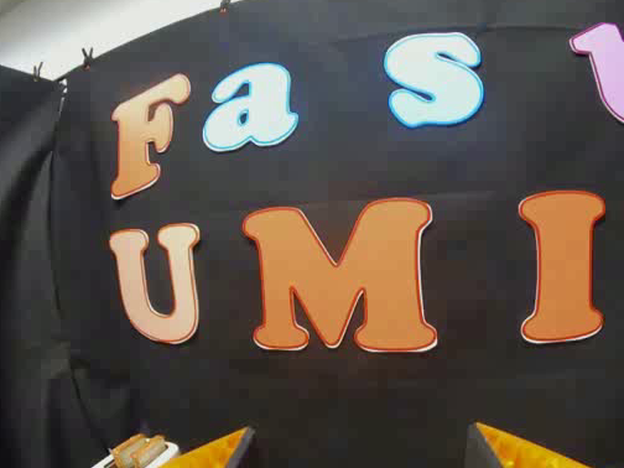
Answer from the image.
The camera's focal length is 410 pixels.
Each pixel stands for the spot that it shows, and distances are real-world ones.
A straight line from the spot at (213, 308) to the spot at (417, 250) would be 0.432 m long.
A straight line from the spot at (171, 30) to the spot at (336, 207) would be 0.763 m long.
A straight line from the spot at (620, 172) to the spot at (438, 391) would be 0.567 m long.
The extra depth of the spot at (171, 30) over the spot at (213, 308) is 0.124 m.
